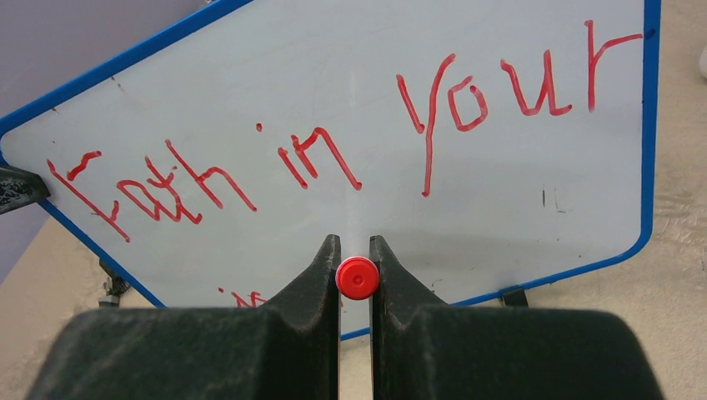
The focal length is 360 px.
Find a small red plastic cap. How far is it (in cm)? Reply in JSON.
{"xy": [357, 272], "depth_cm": 9.4}
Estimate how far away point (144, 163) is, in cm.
17.6
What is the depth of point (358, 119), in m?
0.17
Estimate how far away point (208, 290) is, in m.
0.23
